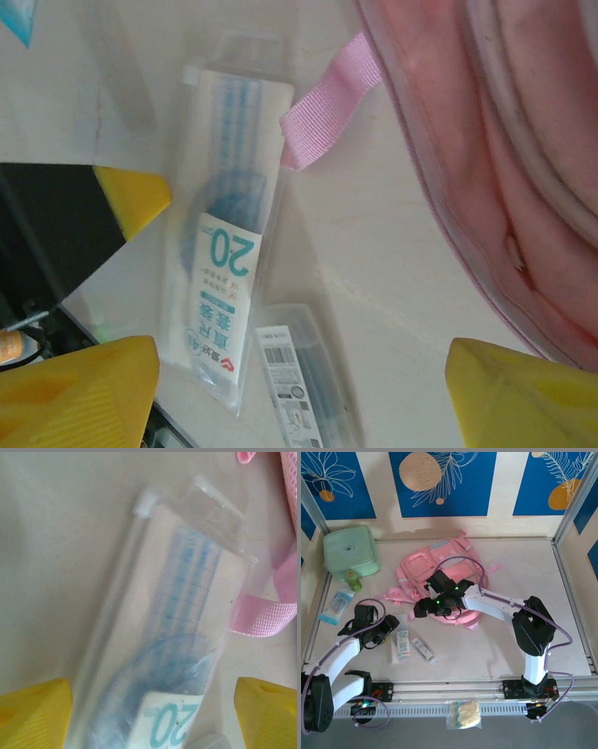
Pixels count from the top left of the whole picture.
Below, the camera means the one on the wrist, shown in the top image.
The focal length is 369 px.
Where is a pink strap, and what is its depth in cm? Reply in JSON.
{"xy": [327, 104], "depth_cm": 17.3}
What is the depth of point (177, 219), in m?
0.27
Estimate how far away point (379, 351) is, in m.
0.20
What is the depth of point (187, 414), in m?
0.29
